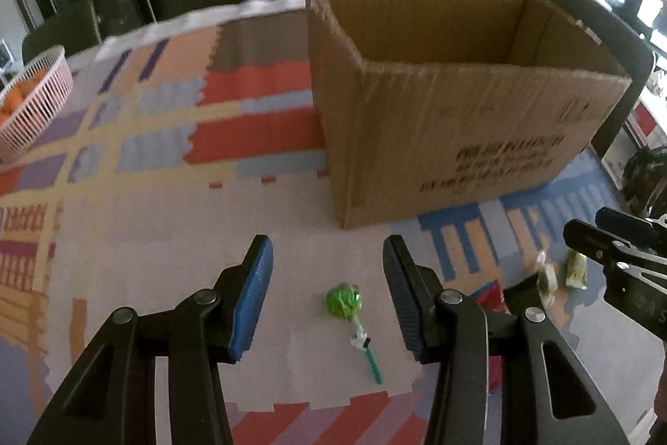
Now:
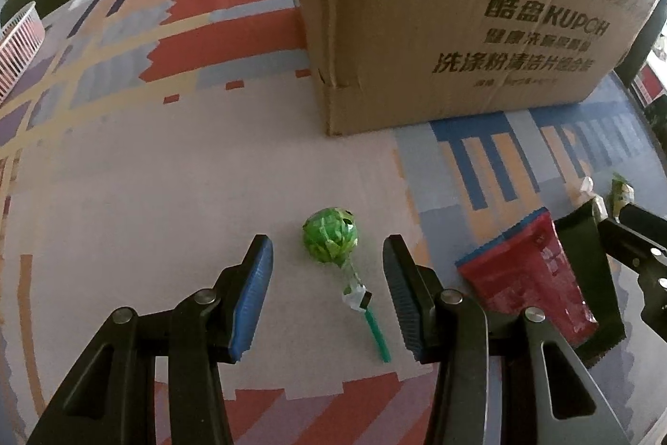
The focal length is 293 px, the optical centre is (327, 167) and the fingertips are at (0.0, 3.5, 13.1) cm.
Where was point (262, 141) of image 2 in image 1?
[293, 230]
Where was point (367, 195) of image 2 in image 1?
[370, 273]
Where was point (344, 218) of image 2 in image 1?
[353, 290]
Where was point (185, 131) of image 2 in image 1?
[230, 216]
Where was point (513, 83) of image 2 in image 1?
[483, 185]
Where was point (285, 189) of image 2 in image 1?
[311, 267]
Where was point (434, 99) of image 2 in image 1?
[421, 203]
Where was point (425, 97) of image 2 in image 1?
[414, 204]
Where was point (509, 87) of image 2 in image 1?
[481, 188]
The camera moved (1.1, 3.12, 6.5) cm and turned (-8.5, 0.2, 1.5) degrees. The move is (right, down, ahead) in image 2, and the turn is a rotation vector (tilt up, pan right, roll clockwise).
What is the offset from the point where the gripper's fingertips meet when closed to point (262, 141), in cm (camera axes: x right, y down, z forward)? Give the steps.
Same point in image 1: (293, 230)
Lens distortion: small
Corrected for the turn = (293, 230) rotated by (8.5, -0.2, -1.5) degrees = (294, 186)
Shift in y = 186 - 141 = 45 px
Pixels from centre = 186 - 167 = 19 px
Depth = (focal length * move down - pixels from centre * move ahead) / shift = (293 * 3.12 - 19 * 6.5) / 45 = (914.16 - 123.5) / 45 = 790.66 / 45 = 17.6 cm
Right of the camera = (x - centre x) * depth / focal length = (262 - 327) * 17.6 / 293 = -3.9 cm
Down from the camera = (y - centre y) * depth / focal length = (141 - 167) * 17.6 / 293 = -1.6 cm
Offset = (right, down, depth) - fingertips = (-3.9, -1.6, 17.6) - (0.0, 3.5, 13.1) = (-3.9, -5.1, 4.5) cm
Between the fingers? no
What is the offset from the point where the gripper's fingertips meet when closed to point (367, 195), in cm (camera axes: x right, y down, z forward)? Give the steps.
Same point in image 1: (370, 273)
Lens distortion: too large to triangulate
Depth: about 15.2 cm
Right of the camera = (x - centre x) * depth / focal length = (367 - 327) * 15.2 / 293 = 2.1 cm
Down from the camera = (y - centre y) * depth / focal length = (195 - 167) * 15.2 / 293 = 1.5 cm
Offset = (right, down, depth) - fingertips = (2.1, 1.5, 15.2) - (0.0, 3.5, 13.1) = (2.1, -2.0, 2.1) cm
Between the fingers? no
